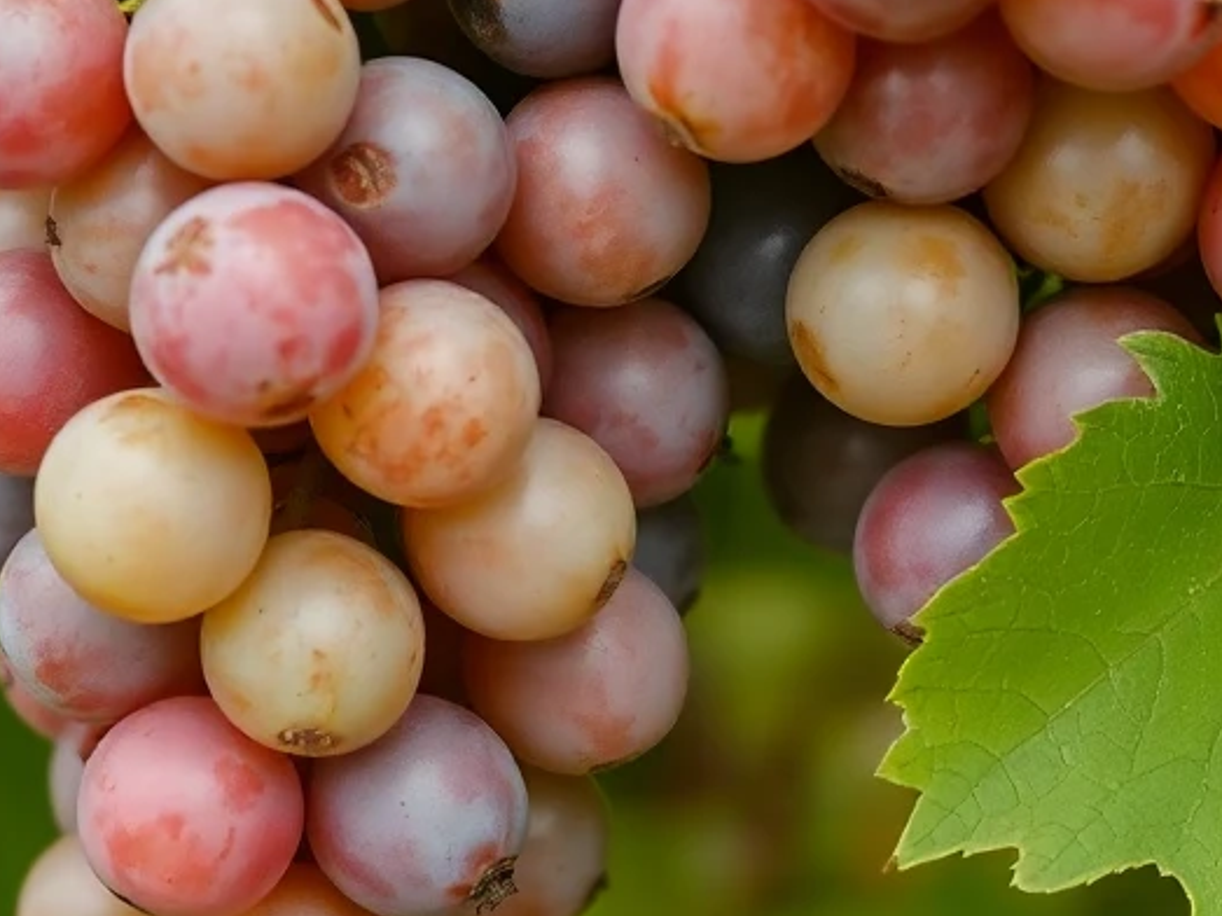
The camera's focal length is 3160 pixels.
### the pink grape at (253, 302), width
Answer in inches. Answer in a sentence.
It measures about 0.6 inches.

### What's the range from the camera to the pink grape at (253, 302)? Answer in inches. Tell me briefly.
Around 7.7 inches.

